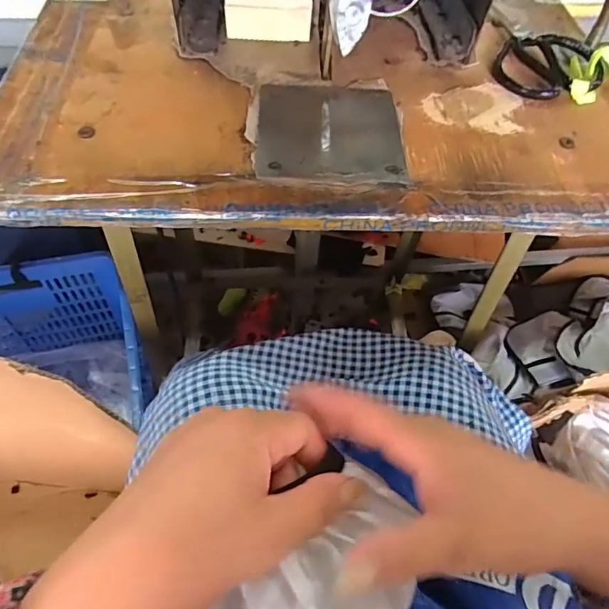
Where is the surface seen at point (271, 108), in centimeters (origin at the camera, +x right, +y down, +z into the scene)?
(-3.0, -17.9, 44.7)

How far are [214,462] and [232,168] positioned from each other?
266 millimetres

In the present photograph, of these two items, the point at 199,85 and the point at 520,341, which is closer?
the point at 199,85

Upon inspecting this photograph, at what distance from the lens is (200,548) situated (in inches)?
7.68

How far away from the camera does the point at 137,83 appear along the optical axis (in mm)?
463

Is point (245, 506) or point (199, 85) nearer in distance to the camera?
point (245, 506)

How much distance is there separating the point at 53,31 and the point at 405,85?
37.0cm

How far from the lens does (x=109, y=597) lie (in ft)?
0.586

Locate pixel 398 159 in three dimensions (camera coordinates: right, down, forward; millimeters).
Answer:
(80, -124, 415)

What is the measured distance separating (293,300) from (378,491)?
96.4cm

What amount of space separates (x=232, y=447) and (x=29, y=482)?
0.612m

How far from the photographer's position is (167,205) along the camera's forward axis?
0.373 m

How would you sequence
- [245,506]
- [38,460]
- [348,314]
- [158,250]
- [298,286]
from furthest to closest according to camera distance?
[348,314]
[298,286]
[158,250]
[38,460]
[245,506]

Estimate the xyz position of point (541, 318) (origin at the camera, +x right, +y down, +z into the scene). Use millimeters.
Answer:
(559, 33, 1152)

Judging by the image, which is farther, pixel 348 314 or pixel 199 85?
pixel 348 314

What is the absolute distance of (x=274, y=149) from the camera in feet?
1.364

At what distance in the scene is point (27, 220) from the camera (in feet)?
1.208

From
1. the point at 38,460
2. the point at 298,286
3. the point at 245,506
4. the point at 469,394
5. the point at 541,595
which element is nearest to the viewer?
the point at 245,506

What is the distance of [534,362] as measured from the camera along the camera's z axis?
108.5 centimetres

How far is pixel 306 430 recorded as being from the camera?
246 millimetres

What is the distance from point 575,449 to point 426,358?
33.2 cm

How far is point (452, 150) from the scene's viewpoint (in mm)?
432

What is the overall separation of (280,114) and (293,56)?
0.102 meters
